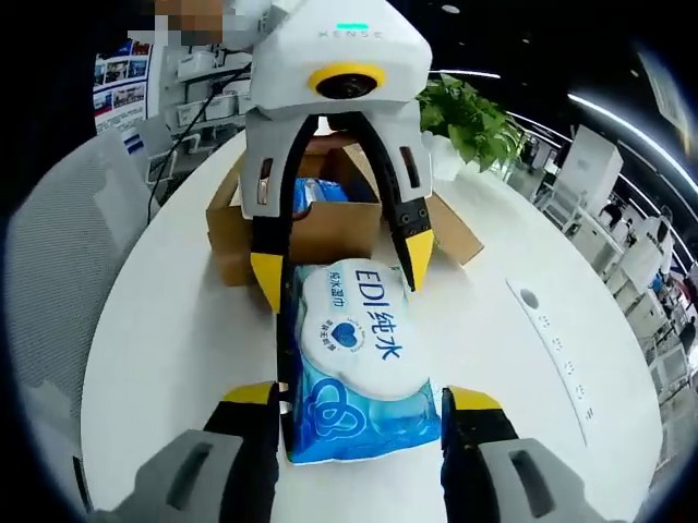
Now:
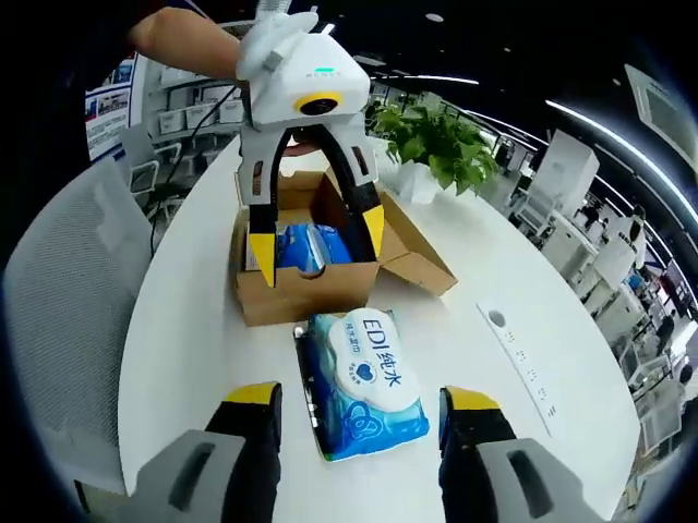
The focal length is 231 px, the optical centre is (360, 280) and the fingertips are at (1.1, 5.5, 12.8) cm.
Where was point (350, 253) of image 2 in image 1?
[349, 200]
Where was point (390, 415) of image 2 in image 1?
[380, 405]
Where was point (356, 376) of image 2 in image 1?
[330, 338]
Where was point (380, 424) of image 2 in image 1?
[362, 418]
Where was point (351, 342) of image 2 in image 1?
[333, 294]
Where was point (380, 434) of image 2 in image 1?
[361, 433]
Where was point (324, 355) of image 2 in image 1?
[298, 313]
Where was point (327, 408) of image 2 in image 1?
[297, 388]
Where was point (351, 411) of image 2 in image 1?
[318, 392]
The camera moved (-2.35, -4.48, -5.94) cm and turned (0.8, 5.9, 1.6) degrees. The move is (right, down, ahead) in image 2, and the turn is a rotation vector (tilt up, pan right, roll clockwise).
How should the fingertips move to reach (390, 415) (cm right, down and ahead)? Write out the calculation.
In image 1: (380, 405)
Lens distortion: too large to triangulate
Depth ~ 16.5 cm
Right of the camera ~ 2.5 cm
Down from the camera ~ 11.1 cm
Offset = (right, down, depth) - fingertips = (2.5, 11.1, 16.5) - (1.1, 5.5, 12.8) = (1.4, 5.6, 3.7) cm
Is that point where the fingertips would close? no
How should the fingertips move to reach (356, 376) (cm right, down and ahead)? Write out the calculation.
In image 1: (330, 338)
Lens distortion: small
With the camera's turn undone = (330, 338) rotated by (-0.8, -5.9, -1.6) degrees = (307, 344)
Disparity in x = 307 - 356 = -49 px
Pixels from centre = 307 - 360 = -53 px
Depth = (focal length * move right - pixels from centre * move ahead) / disparity = (231 * (-2.35) - (-53) * (-5.94)) / (-49) = (-542.85 - 314.82) / (-49) = -857.67 / (-49) = 17.5 cm
Right of the camera ~ -0.4 cm
Down from the camera ~ 7.7 cm
Offset = (right, down, depth) - fingertips = (-0.4, 7.7, 17.5) - (1.1, 5.5, 12.8) = (-1.5, 2.2, 4.7) cm
Is that point where the fingertips would close? no
